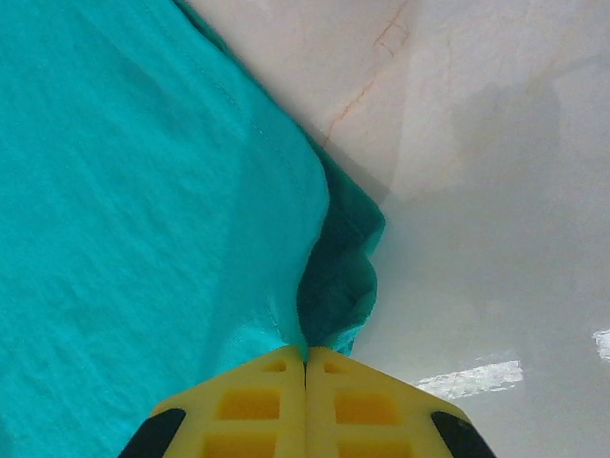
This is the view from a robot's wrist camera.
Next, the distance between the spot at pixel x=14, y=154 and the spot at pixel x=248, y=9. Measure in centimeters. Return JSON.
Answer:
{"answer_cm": 16.2}
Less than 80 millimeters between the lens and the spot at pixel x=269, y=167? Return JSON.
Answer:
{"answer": false}
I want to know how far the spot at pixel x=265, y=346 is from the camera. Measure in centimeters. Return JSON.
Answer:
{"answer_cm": 16.8}
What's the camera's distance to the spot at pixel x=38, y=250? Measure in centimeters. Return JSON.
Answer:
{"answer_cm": 22.2}
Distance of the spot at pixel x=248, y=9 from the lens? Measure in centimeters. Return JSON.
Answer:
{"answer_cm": 13.7}
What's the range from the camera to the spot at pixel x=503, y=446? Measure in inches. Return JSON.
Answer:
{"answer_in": 5.3}
